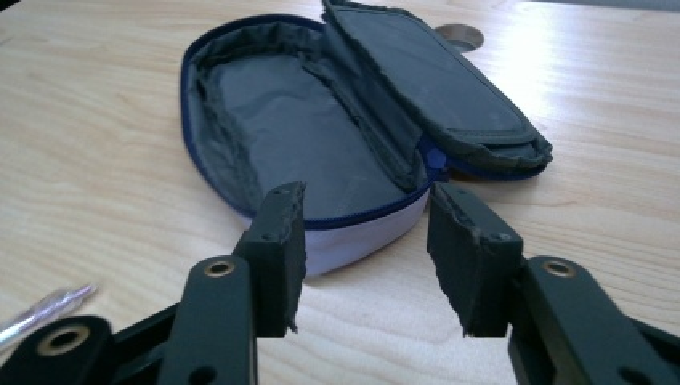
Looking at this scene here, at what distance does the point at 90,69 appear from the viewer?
34.4 centimetres

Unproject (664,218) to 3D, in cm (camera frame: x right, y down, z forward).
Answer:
(18.8, 1.6, 20.0)

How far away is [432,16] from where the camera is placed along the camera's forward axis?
35.0cm

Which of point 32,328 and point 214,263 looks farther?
point 32,328

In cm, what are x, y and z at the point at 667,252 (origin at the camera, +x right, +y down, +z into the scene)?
(17.9, 3.3, 18.9)

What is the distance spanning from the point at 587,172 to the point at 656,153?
0.165 feet

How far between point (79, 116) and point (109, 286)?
0.590 ft

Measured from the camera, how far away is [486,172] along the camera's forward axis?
0.207 metres

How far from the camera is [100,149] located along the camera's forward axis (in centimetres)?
27.3

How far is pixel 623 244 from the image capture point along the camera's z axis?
0.634 ft

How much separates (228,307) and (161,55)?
365 mm

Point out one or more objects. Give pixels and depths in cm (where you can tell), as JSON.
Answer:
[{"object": "pen", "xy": [40, 308], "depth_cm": 19.0}, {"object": "case", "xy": [321, 137]}]

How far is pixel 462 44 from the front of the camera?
0.320 m

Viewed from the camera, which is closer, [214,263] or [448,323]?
[214,263]

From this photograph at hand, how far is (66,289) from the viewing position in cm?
20.2

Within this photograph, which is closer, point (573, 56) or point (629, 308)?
point (629, 308)

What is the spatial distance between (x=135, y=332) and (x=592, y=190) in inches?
9.81

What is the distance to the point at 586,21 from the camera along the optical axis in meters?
0.322
